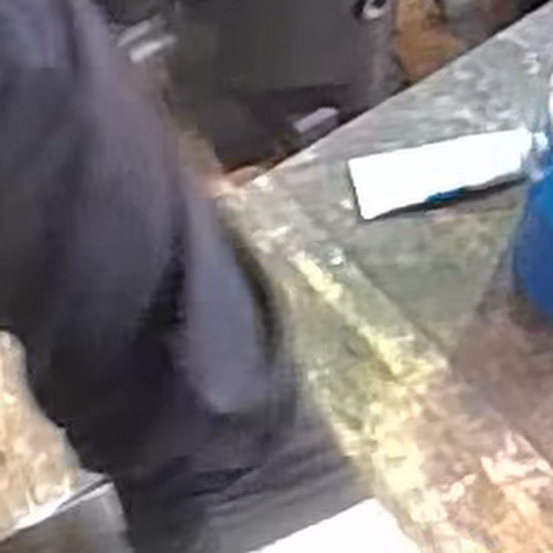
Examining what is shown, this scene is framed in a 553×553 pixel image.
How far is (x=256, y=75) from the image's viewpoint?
1410mm

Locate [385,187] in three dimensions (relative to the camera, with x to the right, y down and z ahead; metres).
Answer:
(0.083, -0.067, 1.004)

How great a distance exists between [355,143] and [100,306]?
0.715m

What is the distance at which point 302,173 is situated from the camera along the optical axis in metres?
1.020

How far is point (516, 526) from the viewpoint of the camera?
0.867 meters

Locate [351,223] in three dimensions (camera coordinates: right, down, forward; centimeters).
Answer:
(5.6, -4.0, 99.3)

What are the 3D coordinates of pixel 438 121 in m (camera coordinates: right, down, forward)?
(0.126, -0.121, 1.042)

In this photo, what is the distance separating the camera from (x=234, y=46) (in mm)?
1369

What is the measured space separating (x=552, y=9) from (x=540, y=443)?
1.280 feet

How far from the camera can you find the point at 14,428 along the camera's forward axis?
911 millimetres

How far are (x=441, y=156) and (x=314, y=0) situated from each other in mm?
383

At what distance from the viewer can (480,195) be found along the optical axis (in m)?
1.000

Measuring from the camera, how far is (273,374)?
0.350 metres

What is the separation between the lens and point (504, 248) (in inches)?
39.33

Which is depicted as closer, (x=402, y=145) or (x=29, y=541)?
(x=29, y=541)

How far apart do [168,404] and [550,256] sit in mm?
609

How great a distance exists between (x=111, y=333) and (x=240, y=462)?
0.052 metres

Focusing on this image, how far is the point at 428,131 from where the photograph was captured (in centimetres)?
103.2

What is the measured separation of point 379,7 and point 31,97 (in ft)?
3.572
